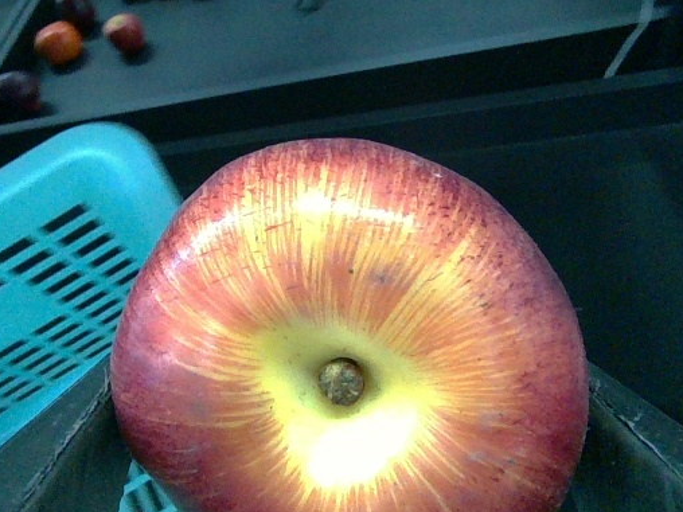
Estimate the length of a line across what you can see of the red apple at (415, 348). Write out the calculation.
Physical size ~ 6.7 cm
Edges: (114, 348), (582, 348)
Size in pixels = 582 - 114 = 468 px
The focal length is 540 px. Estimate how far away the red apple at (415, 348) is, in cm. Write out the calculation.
Depth = focal length * physical size / size in pixels = 540 * 6.7 / 468 = 7.7 cm
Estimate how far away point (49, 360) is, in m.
0.348
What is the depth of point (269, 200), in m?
0.073
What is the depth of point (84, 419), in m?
0.072
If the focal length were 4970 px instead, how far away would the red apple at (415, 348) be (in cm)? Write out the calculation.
Depth = focal length * physical size / size in pixels = 4970 * 6.7 / 468 = 71.2 cm
